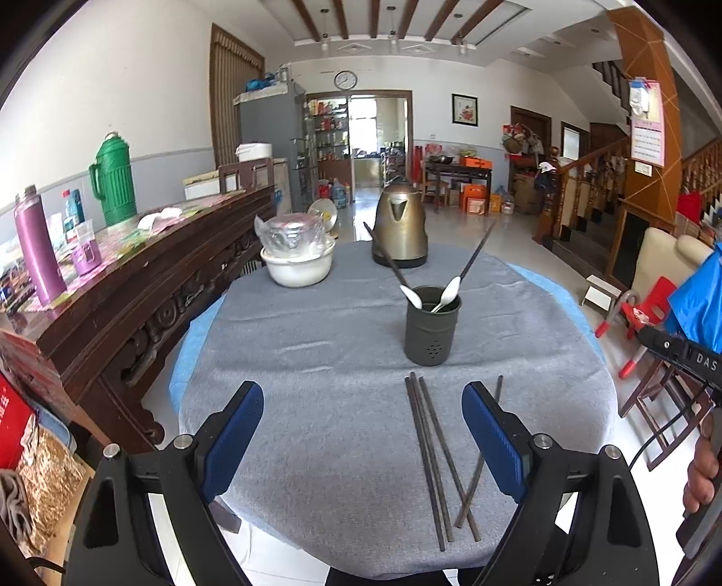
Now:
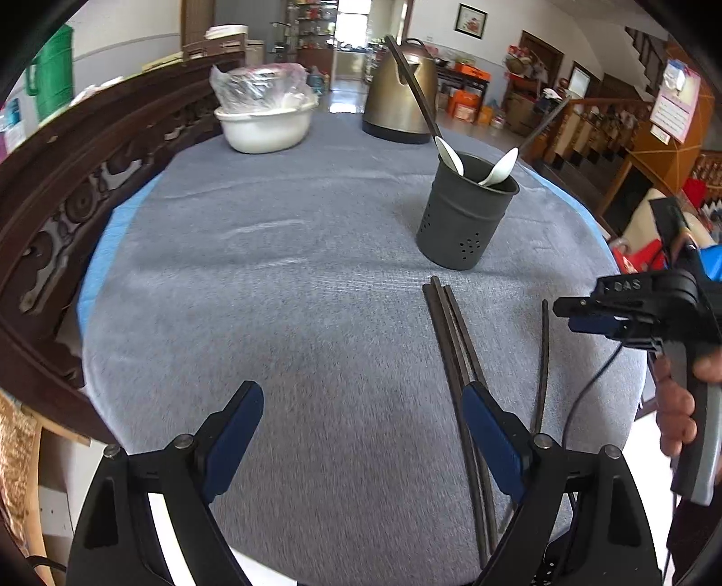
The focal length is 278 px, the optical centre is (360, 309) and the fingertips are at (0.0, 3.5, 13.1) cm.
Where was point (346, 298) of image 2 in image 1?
[356, 389]
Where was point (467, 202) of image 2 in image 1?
[426, 323]
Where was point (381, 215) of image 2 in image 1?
[381, 334]
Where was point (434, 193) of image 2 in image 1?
[407, 320]
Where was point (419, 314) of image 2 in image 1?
[401, 396]
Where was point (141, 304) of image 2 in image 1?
[224, 390]
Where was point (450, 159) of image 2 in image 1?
[411, 298]
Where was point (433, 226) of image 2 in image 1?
[411, 340]
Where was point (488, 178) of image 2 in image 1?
[440, 303]
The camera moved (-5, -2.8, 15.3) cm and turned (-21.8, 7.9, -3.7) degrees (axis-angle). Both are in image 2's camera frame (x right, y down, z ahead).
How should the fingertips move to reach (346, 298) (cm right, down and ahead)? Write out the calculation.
Same point in image 1: (356, 389)
Lens distortion: small
Corrected for the turn = (356, 389) rotated by (21.8, -7.9, 3.7) degrees = (316, 280)
Disparity in x = 316 - 346 = -30 px
Pixels from centre = 316 - 360 = -44 px
Depth = (focal length × move right - pixels from centre × move ahead) / disparity = (278 × (-5) - (-44) × 15.3) / (-30) = (-1390 - (-673.2)) / (-30) = -716.8 / (-30) = 23.9 cm
Right of the camera = (x - centre x) × depth / focal length = (346 - 360) × 23.9 / 278 = -1.2 cm
Down from the camera = (y - centre y) × depth / focal length = (298 - 309) × 23.9 / 278 = -0.9 cm
From the fingertips = (right, down, depth) - fingertips = (-1.2, -0.9, 23.9) - (0.0, 3.5, 13.1) = (-1.2, -4.4, 10.8) cm
If I closed now, would that point be between the fingertips? no
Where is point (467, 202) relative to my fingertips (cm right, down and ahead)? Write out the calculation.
Same point in image 1: (426, 323)
Lens distortion: too large to triangulate
Depth ≈ 20.8 cm
Right of the camera ≈ 9.0 cm
Down from the camera ≈ -9.0 cm
From the fingertips = (right, down, depth) - fingertips = (9.0, -9.0, 20.8) - (0.0, 3.5, 13.1) = (9.0, -12.5, 7.7) cm
If I closed now, would that point be between the fingertips? no
